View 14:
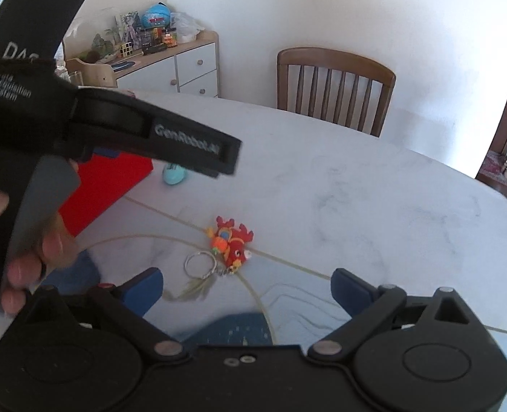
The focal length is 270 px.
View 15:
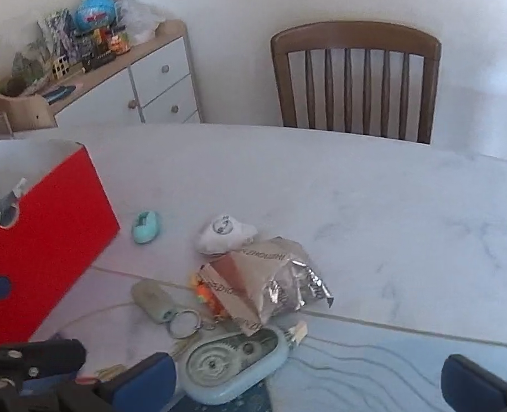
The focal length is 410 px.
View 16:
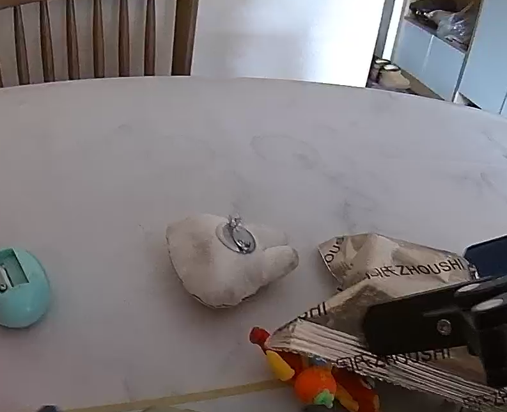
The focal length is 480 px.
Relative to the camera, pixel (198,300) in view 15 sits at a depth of 0.344m.
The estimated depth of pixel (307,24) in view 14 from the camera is 0.868m.
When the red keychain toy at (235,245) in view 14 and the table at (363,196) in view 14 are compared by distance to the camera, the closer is the red keychain toy.
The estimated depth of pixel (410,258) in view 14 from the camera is 0.239m.
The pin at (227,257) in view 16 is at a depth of 0.194m.
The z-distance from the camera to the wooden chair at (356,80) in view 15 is 1.095m.
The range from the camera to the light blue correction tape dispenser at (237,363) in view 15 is 0.271m.
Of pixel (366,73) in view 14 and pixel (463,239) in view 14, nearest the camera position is pixel (463,239) in view 14.
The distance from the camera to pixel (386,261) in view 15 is 0.344m.
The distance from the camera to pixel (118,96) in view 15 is 1.009m.
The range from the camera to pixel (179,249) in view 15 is 0.403m.
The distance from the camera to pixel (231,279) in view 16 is 0.191m.
